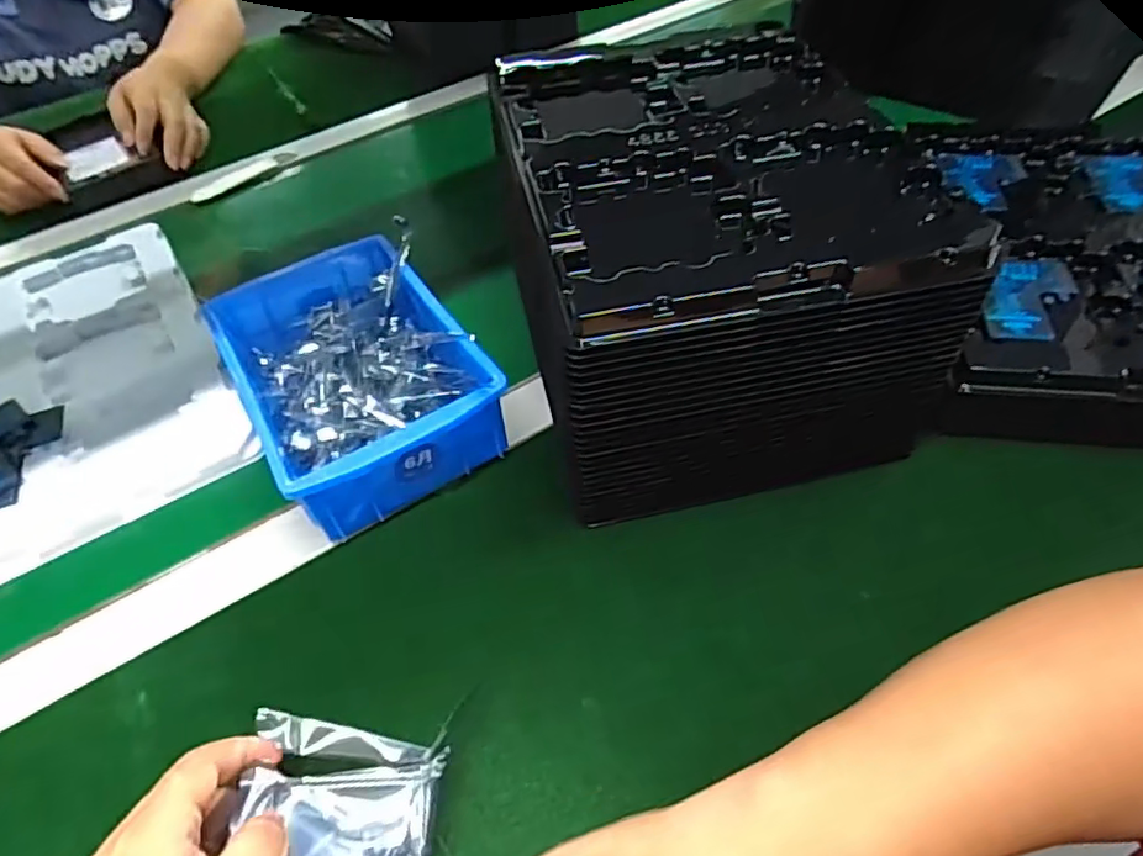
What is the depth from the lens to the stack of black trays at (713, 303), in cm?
43.4
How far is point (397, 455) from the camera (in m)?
0.43
